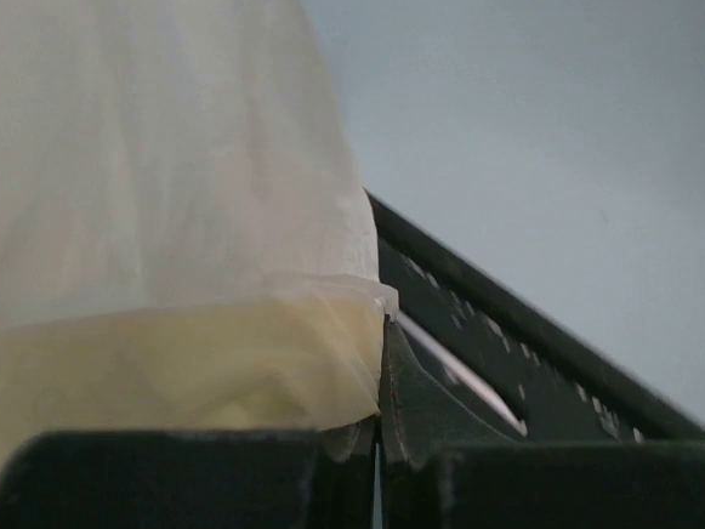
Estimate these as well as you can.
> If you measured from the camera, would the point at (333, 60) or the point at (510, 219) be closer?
point at (510, 219)
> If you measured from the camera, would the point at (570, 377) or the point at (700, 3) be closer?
point at (700, 3)
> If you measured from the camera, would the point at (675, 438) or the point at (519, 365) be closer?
point at (675, 438)
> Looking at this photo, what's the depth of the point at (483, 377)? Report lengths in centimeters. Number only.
43.1
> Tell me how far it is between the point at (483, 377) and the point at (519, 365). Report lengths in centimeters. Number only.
3.7
